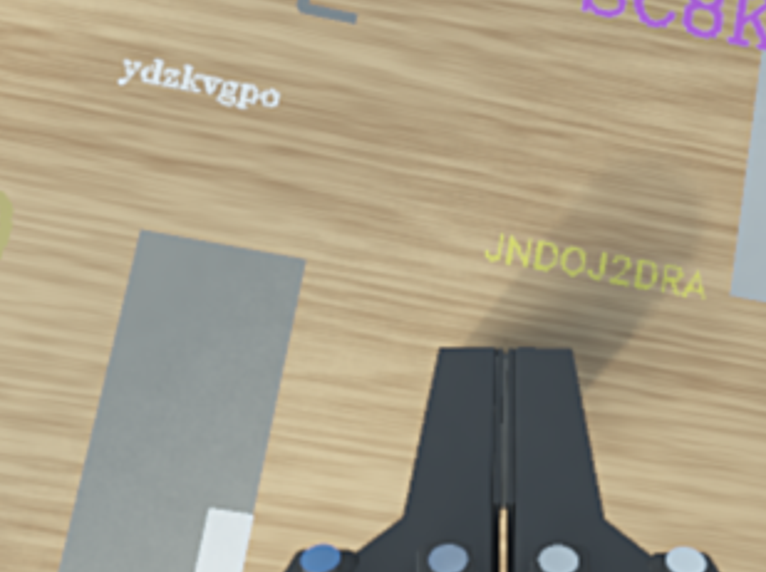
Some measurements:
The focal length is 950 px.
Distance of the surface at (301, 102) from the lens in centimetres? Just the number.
27.3
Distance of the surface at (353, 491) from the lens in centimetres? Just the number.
25.9
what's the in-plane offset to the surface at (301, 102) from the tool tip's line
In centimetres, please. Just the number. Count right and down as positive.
-6.0, -0.8
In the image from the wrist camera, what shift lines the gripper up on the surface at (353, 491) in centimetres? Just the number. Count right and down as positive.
-4.2, +8.4
